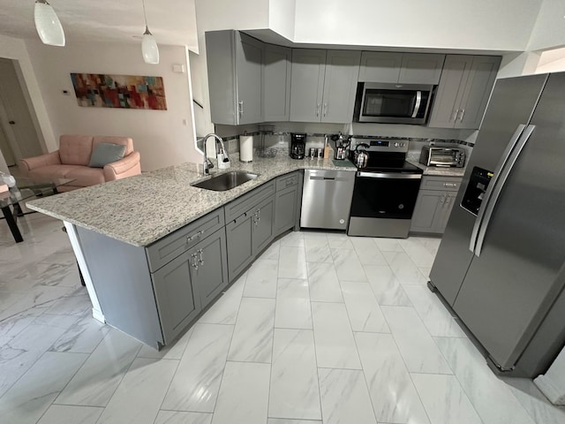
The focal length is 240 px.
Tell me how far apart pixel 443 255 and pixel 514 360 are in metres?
0.81

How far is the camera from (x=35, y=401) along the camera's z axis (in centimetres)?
135

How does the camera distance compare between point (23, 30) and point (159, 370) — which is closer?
point (159, 370)

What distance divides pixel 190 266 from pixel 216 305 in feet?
1.94

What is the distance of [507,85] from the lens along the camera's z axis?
5.16 feet

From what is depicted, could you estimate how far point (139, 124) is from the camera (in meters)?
5.32

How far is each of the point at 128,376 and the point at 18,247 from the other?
2425mm

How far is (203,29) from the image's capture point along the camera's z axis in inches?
86.1

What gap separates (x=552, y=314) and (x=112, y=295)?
2624 mm

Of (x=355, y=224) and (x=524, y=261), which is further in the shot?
(x=355, y=224)

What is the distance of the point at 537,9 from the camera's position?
2.36 m

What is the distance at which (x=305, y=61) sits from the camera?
2.81 metres

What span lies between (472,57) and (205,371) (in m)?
3.96

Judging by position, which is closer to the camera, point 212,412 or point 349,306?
point 212,412

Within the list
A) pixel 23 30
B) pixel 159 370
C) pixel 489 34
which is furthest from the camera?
pixel 23 30

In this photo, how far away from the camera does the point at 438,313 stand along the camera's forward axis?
6.72ft

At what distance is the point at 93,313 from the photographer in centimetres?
189

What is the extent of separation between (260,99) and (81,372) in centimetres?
270

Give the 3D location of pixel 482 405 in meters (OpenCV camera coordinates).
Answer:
(1.15, 1.11, 1.40)

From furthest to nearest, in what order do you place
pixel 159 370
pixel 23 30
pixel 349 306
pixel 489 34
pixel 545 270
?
1. pixel 23 30
2. pixel 489 34
3. pixel 349 306
4. pixel 159 370
5. pixel 545 270

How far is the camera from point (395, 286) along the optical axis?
2.33m

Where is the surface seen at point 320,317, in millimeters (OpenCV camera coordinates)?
(300, 844, 1955)

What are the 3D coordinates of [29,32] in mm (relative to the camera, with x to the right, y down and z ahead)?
(-4430, -3146, 4281)
